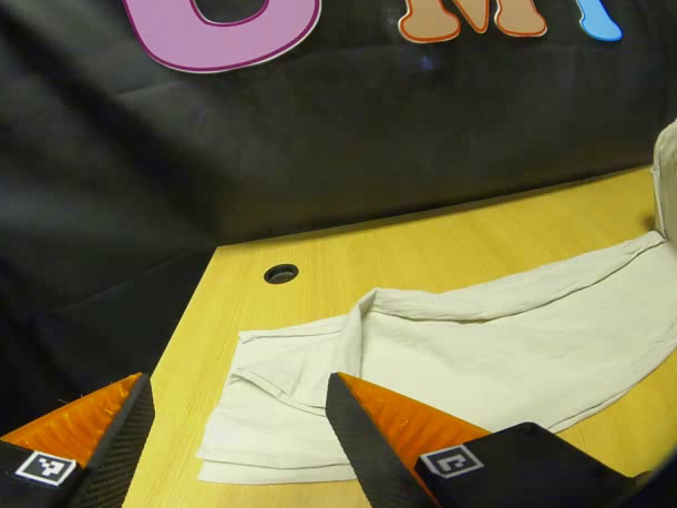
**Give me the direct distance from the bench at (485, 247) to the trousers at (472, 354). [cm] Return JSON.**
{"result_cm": 24.2}

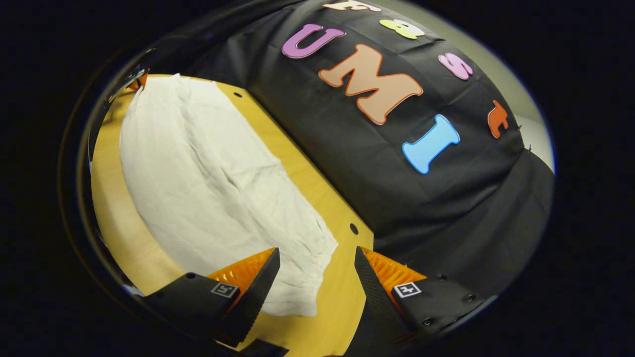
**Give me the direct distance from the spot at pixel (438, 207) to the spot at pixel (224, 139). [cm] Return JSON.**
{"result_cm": 91.1}

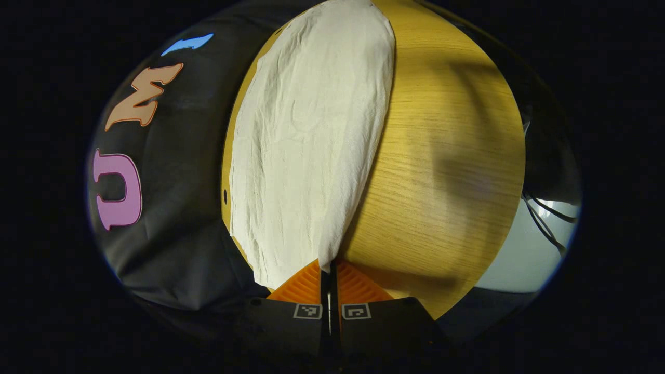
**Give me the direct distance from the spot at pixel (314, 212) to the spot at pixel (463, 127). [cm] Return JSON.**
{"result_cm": 13.8}

